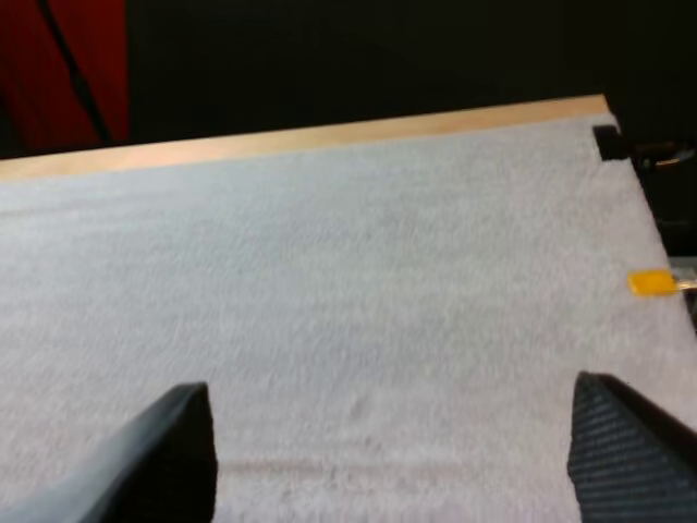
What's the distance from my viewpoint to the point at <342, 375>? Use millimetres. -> 523 millimetres.
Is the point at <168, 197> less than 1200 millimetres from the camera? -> Yes.
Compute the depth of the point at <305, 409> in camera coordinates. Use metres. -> 0.504 metres.
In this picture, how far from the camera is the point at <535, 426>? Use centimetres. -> 46.2 centimetres.
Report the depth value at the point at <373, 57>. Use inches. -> 44.1 inches.
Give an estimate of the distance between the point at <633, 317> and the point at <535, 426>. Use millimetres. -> 132 millimetres.
